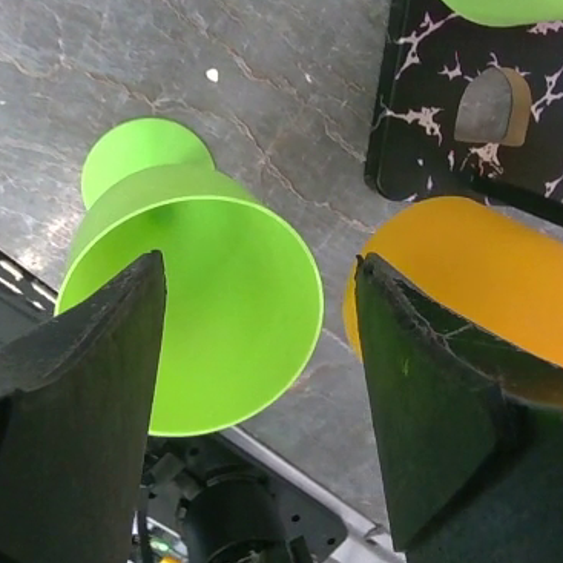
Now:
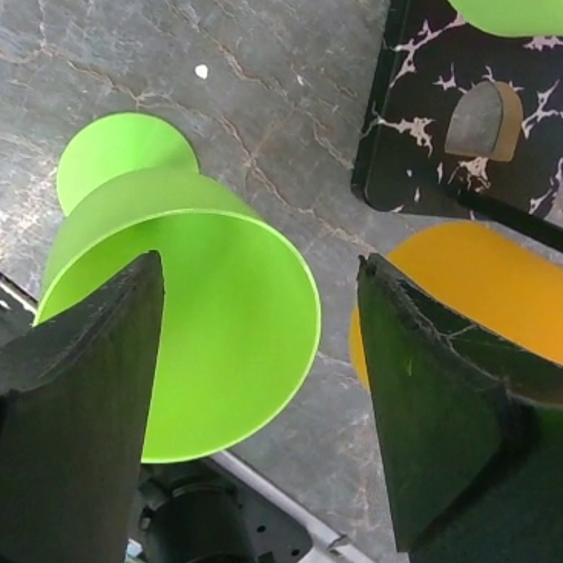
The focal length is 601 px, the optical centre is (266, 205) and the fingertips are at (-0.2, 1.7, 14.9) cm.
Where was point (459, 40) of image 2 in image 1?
[462, 29]
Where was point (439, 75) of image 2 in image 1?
[444, 65]
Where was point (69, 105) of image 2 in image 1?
[90, 114]
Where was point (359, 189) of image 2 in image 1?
[372, 180]
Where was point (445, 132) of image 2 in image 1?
[454, 120]
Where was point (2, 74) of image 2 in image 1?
[26, 88]
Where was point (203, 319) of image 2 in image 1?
[217, 308]
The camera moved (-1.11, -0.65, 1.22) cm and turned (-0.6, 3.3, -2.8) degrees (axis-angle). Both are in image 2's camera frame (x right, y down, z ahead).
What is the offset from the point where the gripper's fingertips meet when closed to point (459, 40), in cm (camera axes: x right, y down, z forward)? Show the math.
Match in image 1: (462, 29)
Lens distortion: small
With the camera's turn undone = (462, 29) rotated by (0.6, -3.3, 2.8) degrees = (433, 34)
Parallax in x = 433 - 459 = -26 px
Pixels from centre = 433 - 266 = 167 px
Depth = (focal length * move right - pixels from centre * move ahead) / parallax = (601 * (-1.11) - 167 * 1.22) / (-26) = (-667.11 - 203.74) / (-26) = -870.85 / (-26) = 33.5 cm
Right of the camera = (x - centre x) * depth / focal length = (459 - 266) * 33.5 / 601 = 10.8 cm
Down from the camera = (y - centre y) * depth / focal length = (40 - 205) * 33.5 / 601 = -9.2 cm
From the fingertips = (right, down, depth) - fingertips = (10.8, -9.2, 33.5) - (-0.2, 1.7, 14.9) = (11.0, -10.9, 18.6) cm
Between the fingers? no
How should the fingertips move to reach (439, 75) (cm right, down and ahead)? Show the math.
Match in image 1: (444, 65)
Lens distortion: small
With the camera's turn undone = (444, 65) rotated by (0.6, -3.3, 2.8) degrees = (414, 68)
Parallax in x = 414 - 439 = -25 px
Pixels from centre = 414 - 266 = 148 px
Depth = (focal length * move right - pixels from centre * move ahead) / parallax = (601 * (-1.11) - 148 * 1.22) / (-25) = (-667.11 - 180.56) / (-25) = -847.67 / (-25) = 33.9 cm
Right of the camera = (x - centre x) * depth / focal length = (439 - 266) * 33.9 / 601 = 9.8 cm
Down from the camera = (y - centre y) * depth / focal length = (75 - 205) * 33.9 / 601 = -7.3 cm
From the fingertips = (right, down, depth) - fingertips = (9.8, -7.3, 33.9) - (-0.2, 1.7, 14.9) = (10.0, -9.0, 19.0) cm
Between the fingers? no
